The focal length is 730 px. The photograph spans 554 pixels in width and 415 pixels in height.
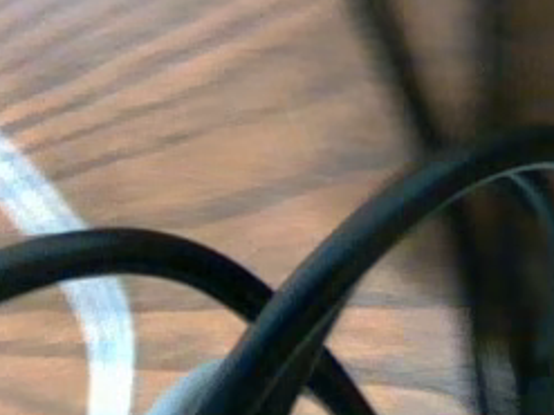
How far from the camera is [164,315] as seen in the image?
6.51 inches

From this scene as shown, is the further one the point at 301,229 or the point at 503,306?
the point at 301,229

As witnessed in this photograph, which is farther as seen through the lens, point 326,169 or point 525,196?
point 326,169

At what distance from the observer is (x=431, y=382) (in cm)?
12.5

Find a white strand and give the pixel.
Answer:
(106, 357)

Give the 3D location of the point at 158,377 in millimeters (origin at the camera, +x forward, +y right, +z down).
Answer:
(170, -26, 39)

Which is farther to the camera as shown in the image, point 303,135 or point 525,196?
point 303,135

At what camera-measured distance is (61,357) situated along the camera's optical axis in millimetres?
192

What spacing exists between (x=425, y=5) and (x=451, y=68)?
11 millimetres

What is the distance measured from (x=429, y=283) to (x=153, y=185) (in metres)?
0.066

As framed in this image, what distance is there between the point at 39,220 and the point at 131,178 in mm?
35

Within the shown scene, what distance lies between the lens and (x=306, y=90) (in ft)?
0.436

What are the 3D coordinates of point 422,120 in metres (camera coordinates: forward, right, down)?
(0.119, 0.024, -0.014)

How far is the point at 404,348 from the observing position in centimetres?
12.7

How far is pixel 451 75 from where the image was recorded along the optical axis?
11.5cm

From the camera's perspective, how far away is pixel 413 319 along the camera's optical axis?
12.5 cm

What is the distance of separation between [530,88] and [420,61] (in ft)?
0.063

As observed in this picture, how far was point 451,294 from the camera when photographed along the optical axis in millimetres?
120
